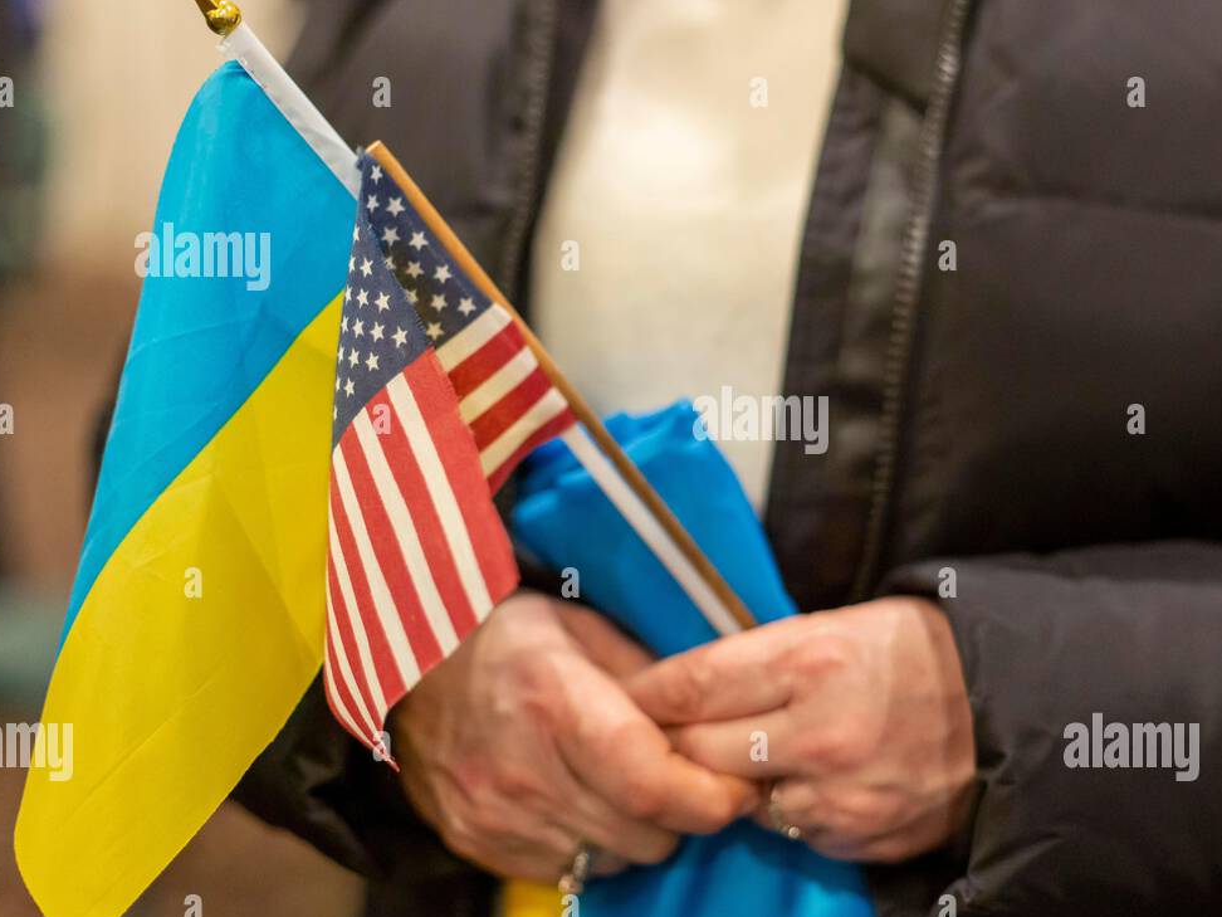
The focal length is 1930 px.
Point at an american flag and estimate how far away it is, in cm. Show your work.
Pixel: (418, 459)
Endpoints: (384, 754), (394, 184)
Span in pixels = sqrt((394 - 384)^2 + (754 - 184)^2) = 570 px
Physical span ≈ 15.2 cm
Distance from the camera = focal length * physical span / span in pixels = 1930 * 15.2 / 570 = 51.5 cm
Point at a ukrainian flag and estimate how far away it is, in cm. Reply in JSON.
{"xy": [199, 513], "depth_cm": 52.9}
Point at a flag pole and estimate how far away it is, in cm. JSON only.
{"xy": [592, 428], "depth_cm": 54.5}
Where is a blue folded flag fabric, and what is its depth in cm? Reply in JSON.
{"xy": [644, 596], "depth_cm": 57.2}
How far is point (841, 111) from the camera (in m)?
0.591
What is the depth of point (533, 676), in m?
0.557
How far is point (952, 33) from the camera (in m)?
0.579
